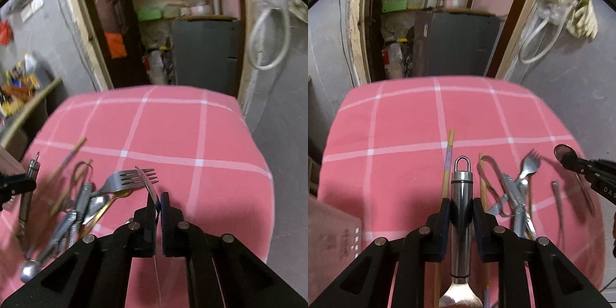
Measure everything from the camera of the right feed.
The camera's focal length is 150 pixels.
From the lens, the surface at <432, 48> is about 74.9 centimetres away.
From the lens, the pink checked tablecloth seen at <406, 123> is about 19.4 centimetres away.
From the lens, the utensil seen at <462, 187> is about 11.2 centimetres away.
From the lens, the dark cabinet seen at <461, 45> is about 79.1 centimetres away.
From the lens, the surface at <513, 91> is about 27.7 centimetres away.
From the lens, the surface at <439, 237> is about 7.1 centimetres away.
